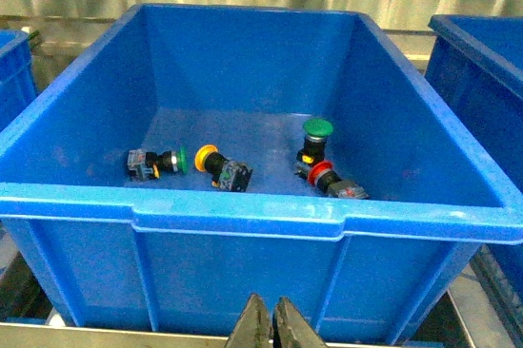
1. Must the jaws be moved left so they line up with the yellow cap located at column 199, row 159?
yes
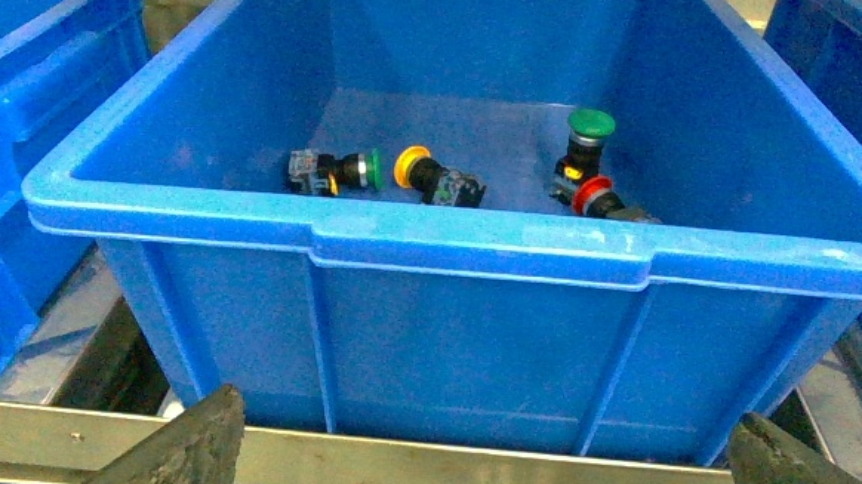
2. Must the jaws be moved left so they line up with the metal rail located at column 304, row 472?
yes
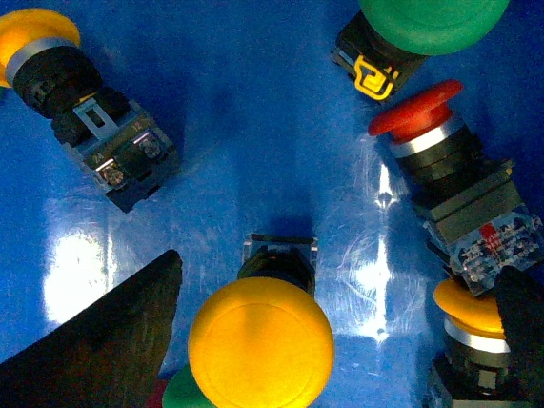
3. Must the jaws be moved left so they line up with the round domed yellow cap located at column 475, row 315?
no
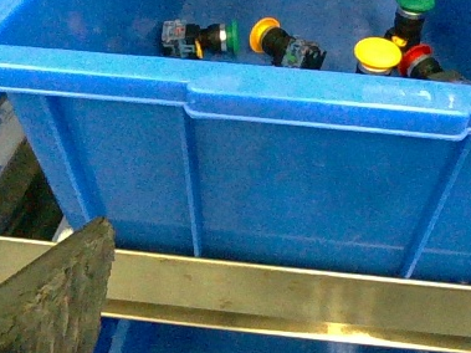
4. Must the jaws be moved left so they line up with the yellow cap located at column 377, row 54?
no
